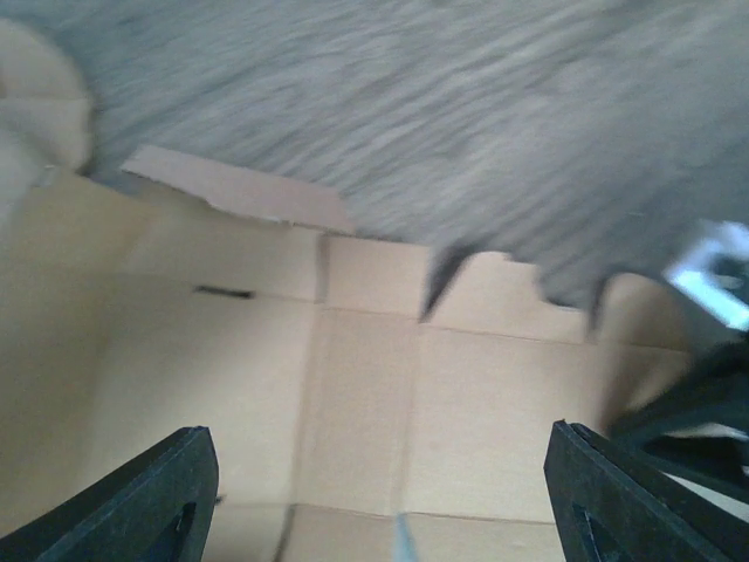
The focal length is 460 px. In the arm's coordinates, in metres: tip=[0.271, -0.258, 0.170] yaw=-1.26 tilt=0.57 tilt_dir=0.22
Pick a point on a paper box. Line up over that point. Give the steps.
Paper box: at (386, 386)
Where the gripper would land: (365, 387)
Error right in the picture ≈ 0.011 m
Error up in the picture ≈ -0.001 m
Picture right, in the arm's axes = (cos(yaw), sin(yaw)) = (cos(-1.26), sin(-1.26)) = (0.306, -0.952)
Picture up, in the arm's axes = (-sin(yaw), cos(yaw)) = (0.952, 0.306)
Move = error right * picture right + error up * picture up = 0.011 * (0.306, -0.952) + (-0.001) * (0.952, 0.306) = (0.002, -0.011) m
Target = tip + move = (0.271, -0.258) + (0.002, -0.011) = (0.273, -0.269) m
Length of the move = sqrt(0.002^2 + (-0.011)^2) = 0.011 m
Lined up already (within 0.02 m)? 0.011 < 0.02, so yes
